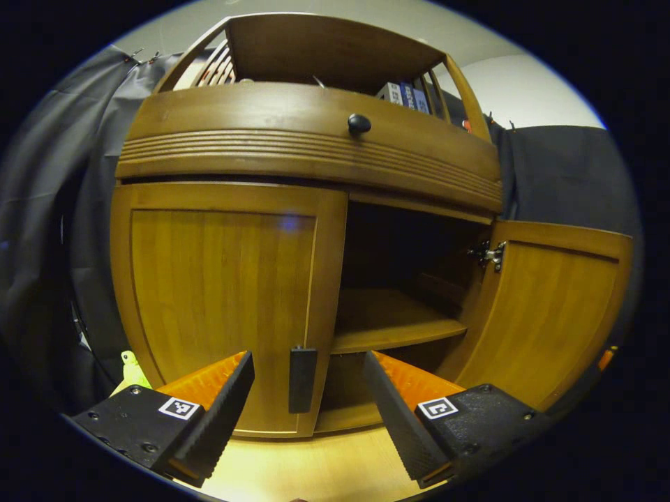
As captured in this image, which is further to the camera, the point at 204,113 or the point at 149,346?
the point at 149,346

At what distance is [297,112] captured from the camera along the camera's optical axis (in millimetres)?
191

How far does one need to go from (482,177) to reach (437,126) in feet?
0.361

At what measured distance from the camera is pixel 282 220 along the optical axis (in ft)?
0.703

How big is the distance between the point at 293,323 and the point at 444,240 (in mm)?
341

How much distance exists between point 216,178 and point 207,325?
7.43 inches

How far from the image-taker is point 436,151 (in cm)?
23.9

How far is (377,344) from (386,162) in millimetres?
256

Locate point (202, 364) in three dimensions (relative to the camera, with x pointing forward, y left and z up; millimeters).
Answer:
(228, 177, -179)

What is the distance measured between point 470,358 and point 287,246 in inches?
14.11

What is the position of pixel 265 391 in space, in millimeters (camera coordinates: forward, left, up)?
(264, 98, -243)

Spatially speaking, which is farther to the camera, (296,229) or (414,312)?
(414,312)

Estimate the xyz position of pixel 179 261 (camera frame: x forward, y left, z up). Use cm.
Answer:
(19.5, 16.4, -1.2)

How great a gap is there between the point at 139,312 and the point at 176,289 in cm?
7.7

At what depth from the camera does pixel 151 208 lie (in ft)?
0.566

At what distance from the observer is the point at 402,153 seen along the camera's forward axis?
0.750ft

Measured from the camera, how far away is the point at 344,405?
0.395 meters

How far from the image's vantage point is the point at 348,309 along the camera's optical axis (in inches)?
15.91

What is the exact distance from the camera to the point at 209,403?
6.8cm

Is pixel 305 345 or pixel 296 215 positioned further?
pixel 305 345

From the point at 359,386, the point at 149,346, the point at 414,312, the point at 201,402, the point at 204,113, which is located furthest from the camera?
the point at 359,386

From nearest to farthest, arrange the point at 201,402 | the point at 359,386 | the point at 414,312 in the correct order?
the point at 201,402, the point at 414,312, the point at 359,386

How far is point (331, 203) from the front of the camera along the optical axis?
0.729 feet
